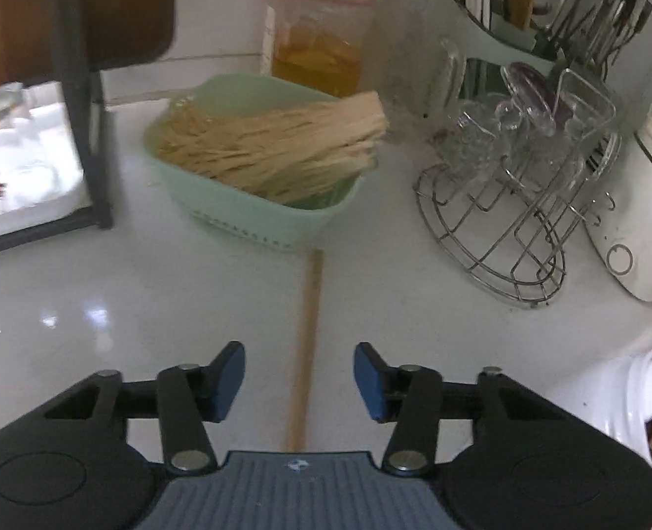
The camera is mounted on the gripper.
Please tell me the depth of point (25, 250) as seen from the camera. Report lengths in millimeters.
About 203 mm
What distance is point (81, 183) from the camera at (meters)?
About 0.21 m
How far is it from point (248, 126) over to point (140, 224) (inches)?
About 4 in
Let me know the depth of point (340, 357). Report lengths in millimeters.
About 217 mm
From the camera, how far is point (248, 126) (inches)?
About 9 in
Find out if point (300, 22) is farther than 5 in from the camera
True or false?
True
